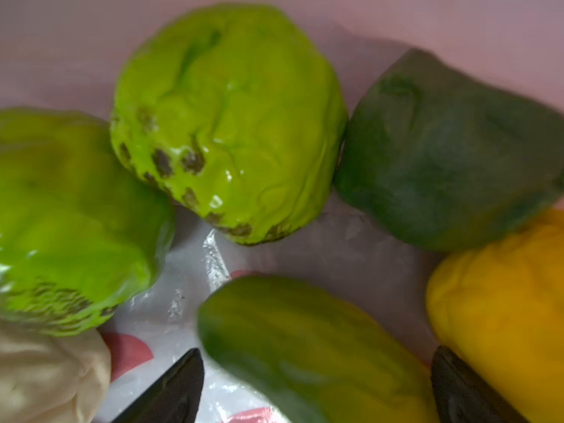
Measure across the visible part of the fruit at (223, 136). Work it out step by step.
Physical span ≈ 5.7 cm
Opposite edges: (180, 201), (297, 28)
Span in pixels = √((297 - 180)² + (201 - 28)²) = 209 px
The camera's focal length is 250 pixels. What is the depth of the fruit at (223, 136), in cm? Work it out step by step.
Depth = focal length · physical span / span in pixels = 250 · 5.7 / 209 = 6.8 cm
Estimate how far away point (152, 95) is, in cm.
6.1
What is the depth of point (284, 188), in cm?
7.1
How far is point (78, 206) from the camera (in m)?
0.072
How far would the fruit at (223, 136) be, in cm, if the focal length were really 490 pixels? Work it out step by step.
Depth = focal length · physical span / span in pixels = 490 · 5.7 / 209 = 13.4 cm
